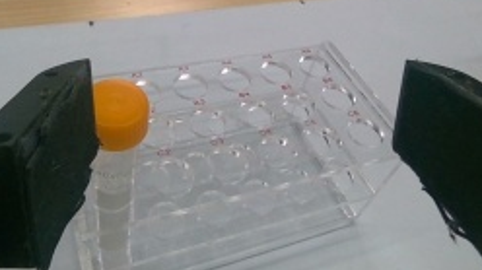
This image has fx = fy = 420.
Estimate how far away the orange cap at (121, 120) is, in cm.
13.2
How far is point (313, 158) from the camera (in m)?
0.187
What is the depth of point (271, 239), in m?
0.230
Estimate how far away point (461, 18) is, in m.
0.422
